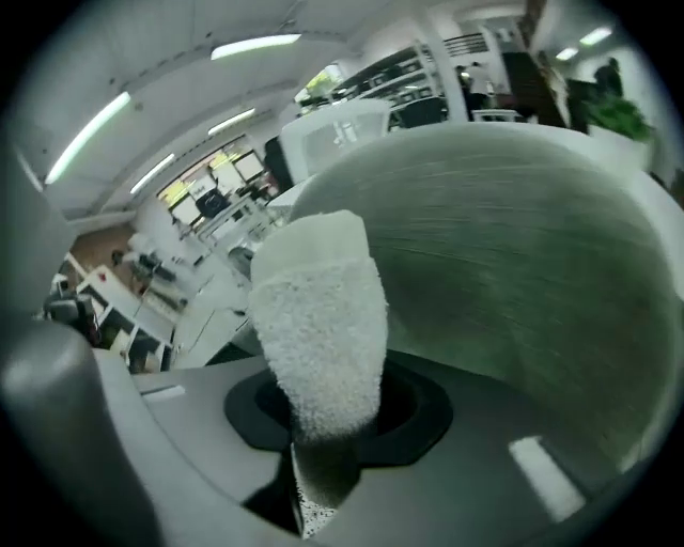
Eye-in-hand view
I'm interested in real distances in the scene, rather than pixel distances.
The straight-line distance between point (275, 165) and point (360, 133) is 145.3 centimeters.
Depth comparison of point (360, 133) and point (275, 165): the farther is point (275, 165).
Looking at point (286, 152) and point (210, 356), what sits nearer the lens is point (286, 152).
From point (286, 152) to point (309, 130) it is 7.3 centimeters.
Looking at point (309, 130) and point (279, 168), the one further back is point (279, 168).
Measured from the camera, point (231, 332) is 130.4 centimeters away.
